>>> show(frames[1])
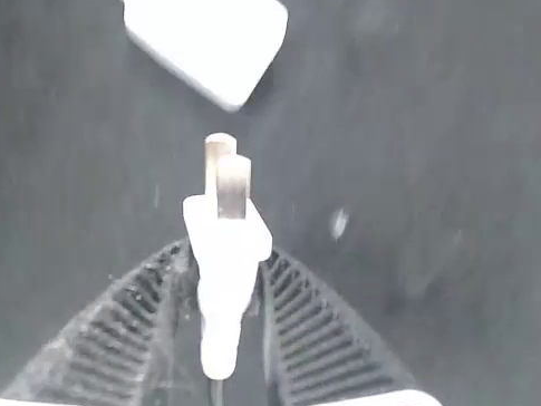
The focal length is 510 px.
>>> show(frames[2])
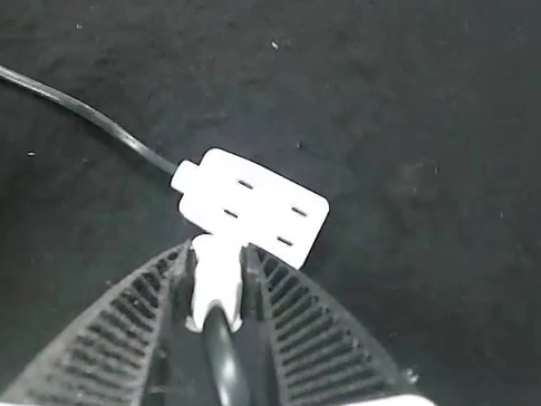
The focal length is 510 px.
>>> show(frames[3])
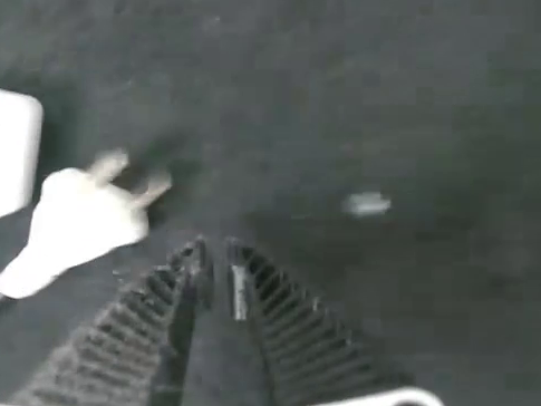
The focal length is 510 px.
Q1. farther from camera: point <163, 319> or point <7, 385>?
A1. Comparing point <163, 319> with point <7, 385>, the object at greater depth is point <7, 385>.

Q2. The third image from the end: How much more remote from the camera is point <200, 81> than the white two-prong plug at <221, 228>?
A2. The depth gap between the white two-prong plug at <221, 228> and the farther point <200, 81> is 0.063 meters.

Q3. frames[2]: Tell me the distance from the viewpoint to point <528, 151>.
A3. In camera coordinates, point <528, 151> has a depth of 0.214 meters.

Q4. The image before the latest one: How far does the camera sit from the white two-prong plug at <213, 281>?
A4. Relative to the camera, the white two-prong plug at <213, 281> sits at a depth of 0.122 meters.

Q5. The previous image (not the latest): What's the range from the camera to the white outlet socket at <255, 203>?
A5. The camera sees the white outlet socket at <255, 203> at a depth of 0.180 meters.

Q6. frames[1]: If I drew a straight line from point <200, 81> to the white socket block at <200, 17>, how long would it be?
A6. The estimated distance from the white socket block at <200, 17> to point <200, 81> is 0.022 meters.

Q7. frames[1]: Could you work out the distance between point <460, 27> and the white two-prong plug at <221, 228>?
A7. The estimated distance from the white two-prong plug at <221, 228> to point <460, 27> is 0.150 meters.

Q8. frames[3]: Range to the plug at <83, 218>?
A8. The estimated depth of the plug at <83, 218> from the camera is 0.126 meters.

